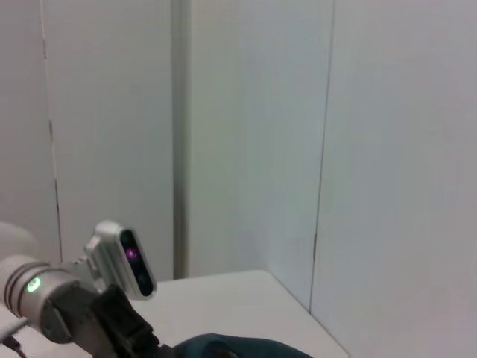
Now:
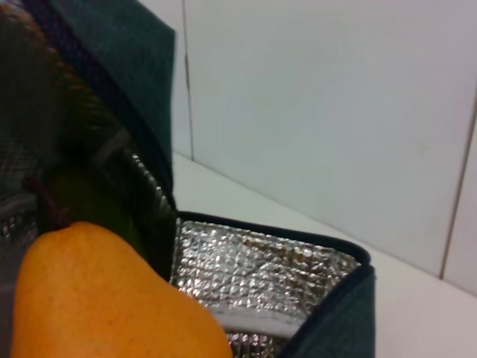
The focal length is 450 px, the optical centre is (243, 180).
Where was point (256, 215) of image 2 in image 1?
out of view
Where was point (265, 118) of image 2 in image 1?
[374, 311]
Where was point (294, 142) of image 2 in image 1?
[395, 341]
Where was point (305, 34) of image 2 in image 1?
[412, 268]
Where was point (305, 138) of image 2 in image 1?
[404, 342]
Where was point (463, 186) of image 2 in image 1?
out of view
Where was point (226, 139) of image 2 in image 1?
[340, 310]
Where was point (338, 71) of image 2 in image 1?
[434, 308]
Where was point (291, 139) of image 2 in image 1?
[393, 337]
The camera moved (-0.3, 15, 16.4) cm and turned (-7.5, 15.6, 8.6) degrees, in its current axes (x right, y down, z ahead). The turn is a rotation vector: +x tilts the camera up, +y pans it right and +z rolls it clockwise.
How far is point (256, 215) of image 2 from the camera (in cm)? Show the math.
Match in image 1: out of view, so can't triangulate
Depth by eye ≈ 52.6 cm
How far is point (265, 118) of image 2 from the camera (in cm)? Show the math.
Match in image 1: (374, 311)
Lens distortion: small
Without the rotation = (374, 311) rotated by (7.5, -15.6, -8.6) degrees = (259, 234)
Shift in y = 234 - 118 = 116 px
Pixels from centre = 234 - 180 = 54 px
Depth = (focal length × move down - pixels from centre × move ahead) / shift = (450 × 15 - 54 × 16.4) / 116 = (6750 - 885.6) / 116 = 5864.4 / 116 = 50.6 cm
